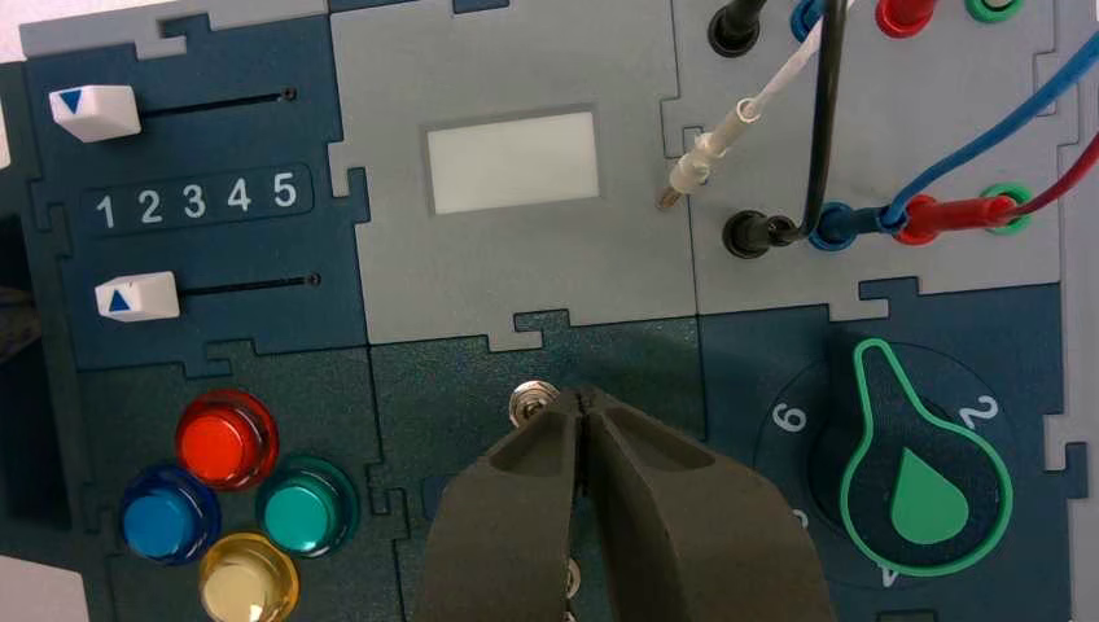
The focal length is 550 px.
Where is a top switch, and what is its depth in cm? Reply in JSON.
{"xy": [93, 109], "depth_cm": 16.2}
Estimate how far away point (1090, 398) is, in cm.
15.9
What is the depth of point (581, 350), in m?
0.171
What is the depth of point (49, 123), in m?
0.180
